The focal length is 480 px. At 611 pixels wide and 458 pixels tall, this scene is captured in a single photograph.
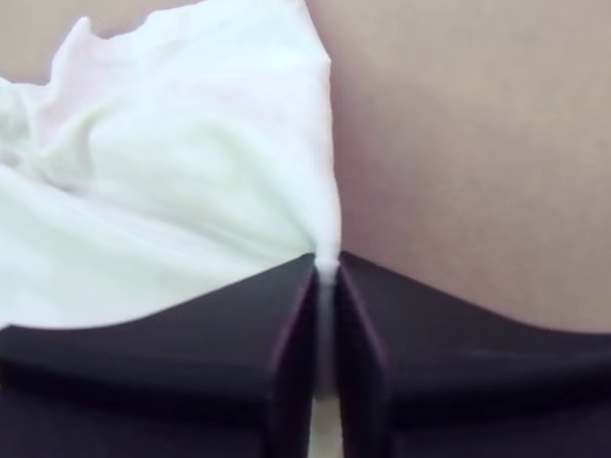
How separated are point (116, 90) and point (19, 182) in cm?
7.2

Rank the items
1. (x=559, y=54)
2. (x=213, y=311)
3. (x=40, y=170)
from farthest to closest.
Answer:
(x=40, y=170) → (x=559, y=54) → (x=213, y=311)

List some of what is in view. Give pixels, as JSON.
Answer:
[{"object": "white t-shirt", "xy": [219, 123]}]

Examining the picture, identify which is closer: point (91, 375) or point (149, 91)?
point (91, 375)

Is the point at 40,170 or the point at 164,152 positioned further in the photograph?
the point at 40,170

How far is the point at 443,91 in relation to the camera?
0.21 metres

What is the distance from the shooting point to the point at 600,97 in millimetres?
187

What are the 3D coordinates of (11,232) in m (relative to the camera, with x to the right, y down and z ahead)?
(-0.156, 0.009, 0.219)

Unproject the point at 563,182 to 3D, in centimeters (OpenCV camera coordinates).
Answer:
(11.2, -1.6, 18.5)

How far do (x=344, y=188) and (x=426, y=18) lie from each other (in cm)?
9.8

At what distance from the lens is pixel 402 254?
0.645ft

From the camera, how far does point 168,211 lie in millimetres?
197

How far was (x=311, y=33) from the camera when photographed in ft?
0.70

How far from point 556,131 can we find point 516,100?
0.079 feet

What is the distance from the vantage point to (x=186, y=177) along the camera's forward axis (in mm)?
191

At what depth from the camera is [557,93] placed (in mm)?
192

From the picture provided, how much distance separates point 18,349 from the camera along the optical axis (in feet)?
0.14

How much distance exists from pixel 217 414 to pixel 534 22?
234mm
